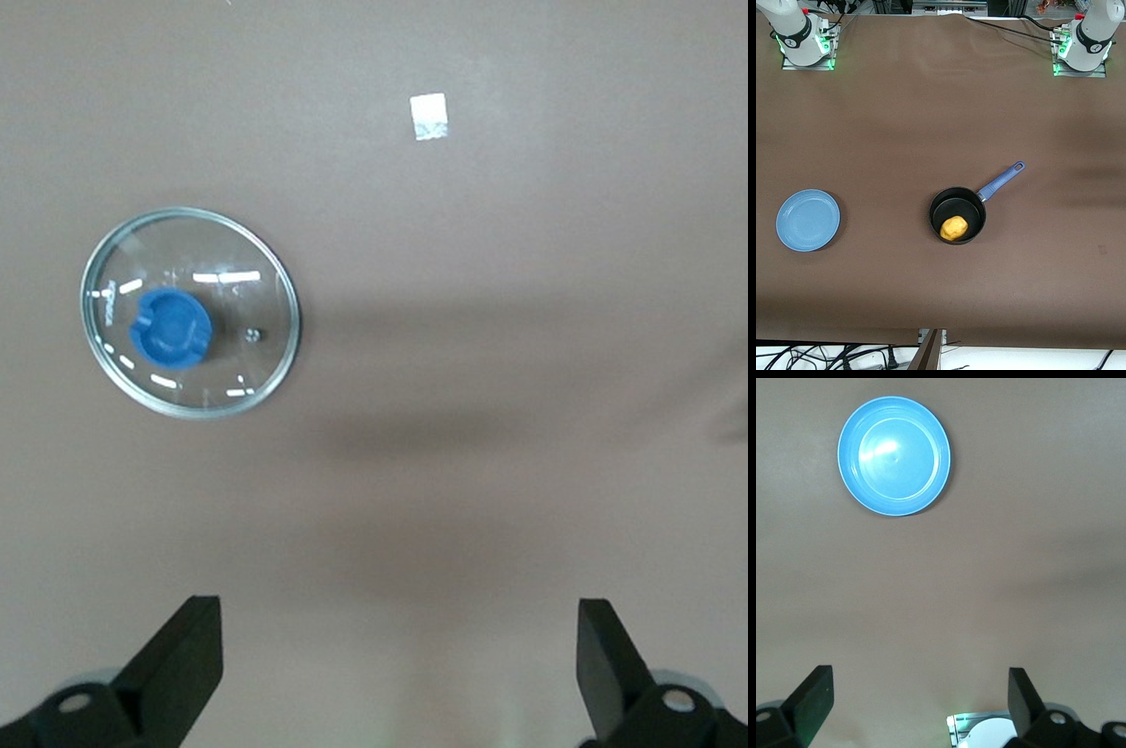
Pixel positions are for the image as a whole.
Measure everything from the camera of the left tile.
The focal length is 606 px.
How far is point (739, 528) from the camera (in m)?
0.568
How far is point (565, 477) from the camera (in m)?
0.545
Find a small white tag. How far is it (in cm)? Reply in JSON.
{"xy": [430, 114], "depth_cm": 45.0}
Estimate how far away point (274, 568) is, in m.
0.562
